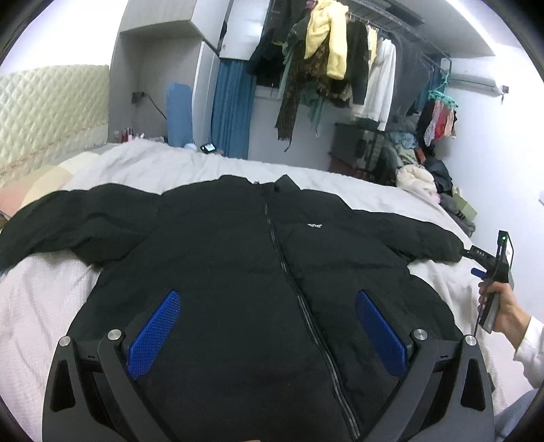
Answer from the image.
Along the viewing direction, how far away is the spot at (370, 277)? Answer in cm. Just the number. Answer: 31.7
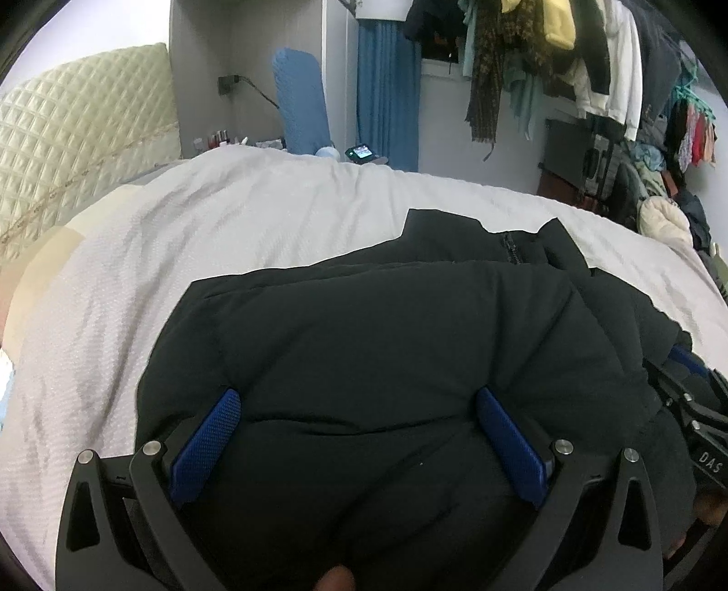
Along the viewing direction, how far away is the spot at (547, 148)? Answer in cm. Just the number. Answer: 149.7
